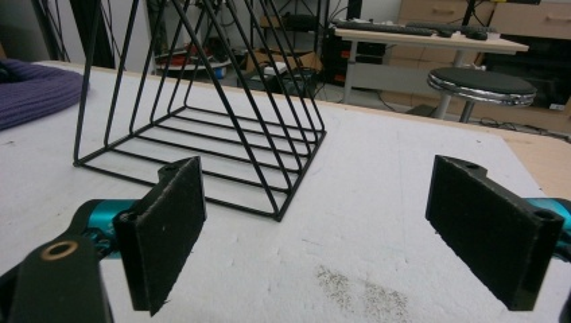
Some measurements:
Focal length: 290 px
shallower of the point at column 166, row 97 and the point at column 505, row 85:
the point at column 166, row 97
straight-line distance the point at column 323, row 294 to the point at column 473, row 59:
222.7 centimeters
the point at column 133, row 186 z-depth:
23.5 centimeters
the point at column 505, row 85 / the point at column 373, row 46 distance:
173.7 centimeters
the point at column 337, row 73 camera depth:
281.6 centimeters
the point at column 166, row 97 to the point at column 133, row 186 straight line:
22.3 centimeters
range to the point at column 473, row 59:
188.9 centimeters
